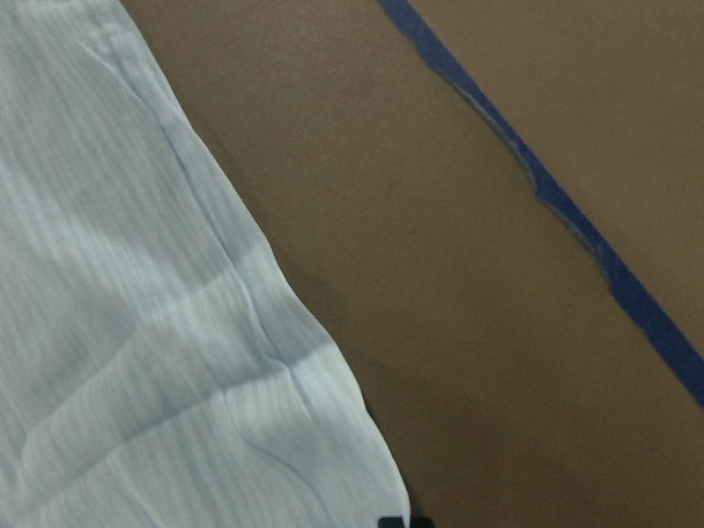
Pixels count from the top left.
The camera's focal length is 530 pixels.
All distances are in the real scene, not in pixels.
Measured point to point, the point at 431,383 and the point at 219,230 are 10 cm apart.
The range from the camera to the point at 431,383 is 18 cm.
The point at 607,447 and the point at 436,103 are 13 cm apart.
